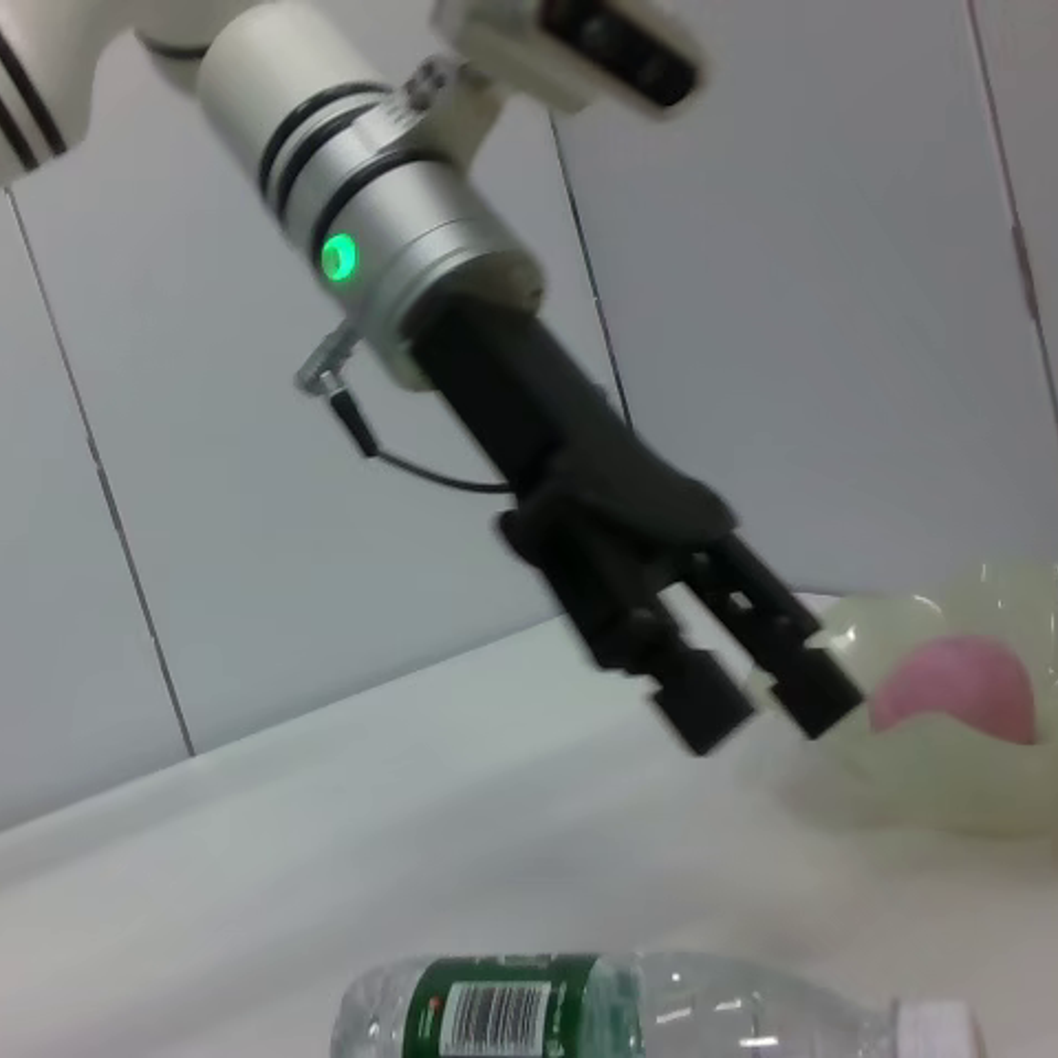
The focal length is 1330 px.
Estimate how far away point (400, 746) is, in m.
0.834
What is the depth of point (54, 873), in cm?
78.2
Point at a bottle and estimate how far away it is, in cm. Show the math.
Pixel: (516, 1003)
Endpoints: (342, 1006), (964, 1006)
Span in the image = 964 - 342 = 622 px
Physical span ≈ 17.1 cm
Distance from the camera = focal length × physical span / span in the image = 1330 × 17.1 / 622 = 36.6 cm
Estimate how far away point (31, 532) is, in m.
0.919
